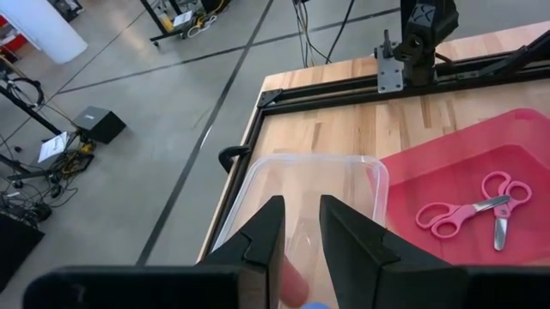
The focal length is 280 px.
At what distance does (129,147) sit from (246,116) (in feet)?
4.056

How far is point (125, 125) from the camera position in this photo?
9.610 feet

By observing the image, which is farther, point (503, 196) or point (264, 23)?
point (264, 23)

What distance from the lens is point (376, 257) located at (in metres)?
0.061

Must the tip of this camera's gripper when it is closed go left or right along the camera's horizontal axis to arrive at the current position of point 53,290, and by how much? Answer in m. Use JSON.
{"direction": "left", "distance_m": 0.039}

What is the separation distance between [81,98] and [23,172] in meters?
1.543

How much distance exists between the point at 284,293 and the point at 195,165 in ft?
6.095

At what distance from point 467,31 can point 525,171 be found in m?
2.056

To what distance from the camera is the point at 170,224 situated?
1.798m

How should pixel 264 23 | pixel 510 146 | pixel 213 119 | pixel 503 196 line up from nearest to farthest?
1. pixel 503 196
2. pixel 510 146
3. pixel 213 119
4. pixel 264 23

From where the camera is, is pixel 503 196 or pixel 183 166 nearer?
pixel 503 196

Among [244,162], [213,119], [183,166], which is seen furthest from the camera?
[213,119]

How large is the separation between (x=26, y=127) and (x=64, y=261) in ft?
9.411

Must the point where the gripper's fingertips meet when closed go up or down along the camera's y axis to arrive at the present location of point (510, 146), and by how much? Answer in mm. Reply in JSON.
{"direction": "up", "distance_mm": 36}

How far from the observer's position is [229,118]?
2.328m

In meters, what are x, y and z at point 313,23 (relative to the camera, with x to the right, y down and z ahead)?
(0.376, -1.399, 2.899)

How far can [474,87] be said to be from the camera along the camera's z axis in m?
0.536

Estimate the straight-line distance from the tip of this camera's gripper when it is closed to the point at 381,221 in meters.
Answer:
0.207

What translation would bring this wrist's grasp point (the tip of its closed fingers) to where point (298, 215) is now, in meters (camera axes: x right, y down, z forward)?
(0.028, 0.086, 0.386)

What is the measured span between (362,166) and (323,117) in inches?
12.31

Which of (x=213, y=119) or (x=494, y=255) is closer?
(x=494, y=255)

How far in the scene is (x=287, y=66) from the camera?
8.296 feet

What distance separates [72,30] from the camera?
16.457 ft

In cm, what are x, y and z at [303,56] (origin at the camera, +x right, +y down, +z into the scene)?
(24.3, -92.6, 254.7)

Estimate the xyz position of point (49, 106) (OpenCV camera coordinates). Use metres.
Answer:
(-3.312, -0.744, 3.998)

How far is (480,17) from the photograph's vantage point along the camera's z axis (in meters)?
1.994

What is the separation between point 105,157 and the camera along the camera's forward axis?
2670 millimetres
